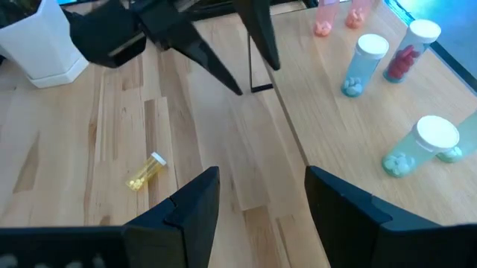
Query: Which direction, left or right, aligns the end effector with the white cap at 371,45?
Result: right
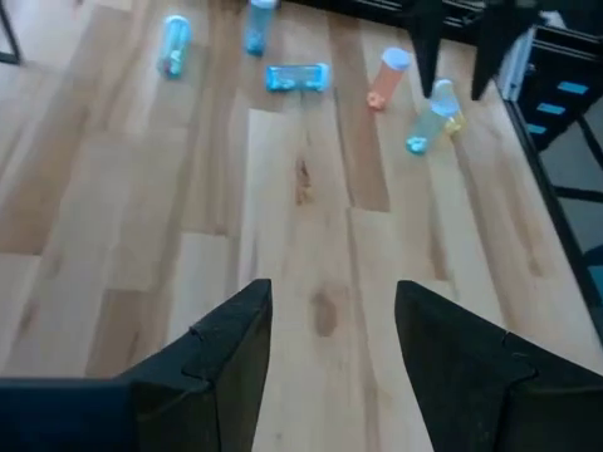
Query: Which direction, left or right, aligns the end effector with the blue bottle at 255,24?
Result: left
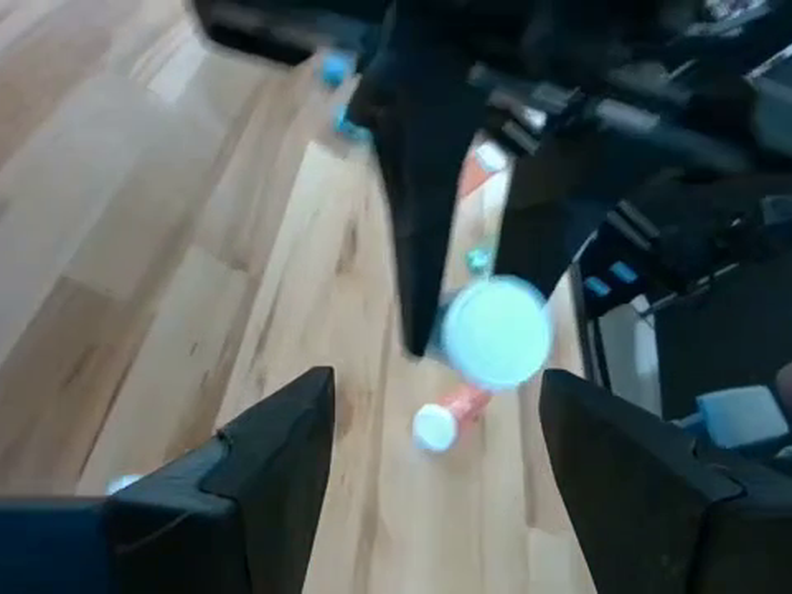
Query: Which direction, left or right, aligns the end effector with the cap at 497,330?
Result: right
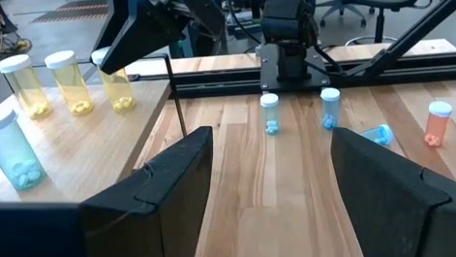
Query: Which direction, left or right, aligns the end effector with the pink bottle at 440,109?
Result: right
